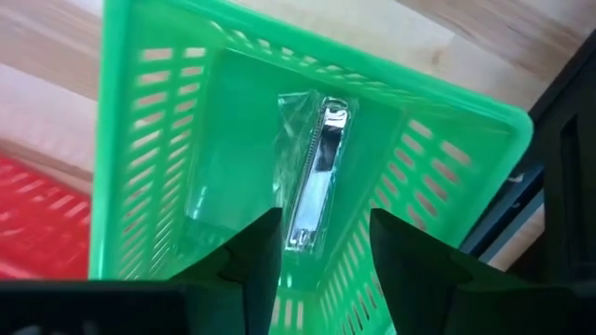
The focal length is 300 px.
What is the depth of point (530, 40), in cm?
12.1
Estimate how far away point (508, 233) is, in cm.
13.7
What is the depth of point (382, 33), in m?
0.12
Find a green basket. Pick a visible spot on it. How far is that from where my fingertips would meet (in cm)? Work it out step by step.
Where the fingertips would meet: at (327, 220), depth ≈ 10.9 cm
Green basket: at (307, 38), depth ≈ 7.1 cm
Forward = object depth - fingertip depth = 7.1 - 10.9 = -3.8 cm
Right of the fingertips ≈ -0.8 cm
Down from the fingertips ≈ -4.9 cm
Distance = √(forward² + right² + down²) = √((-3.8)² + (-0.8)² + (-4.9)²) = 6.3 cm
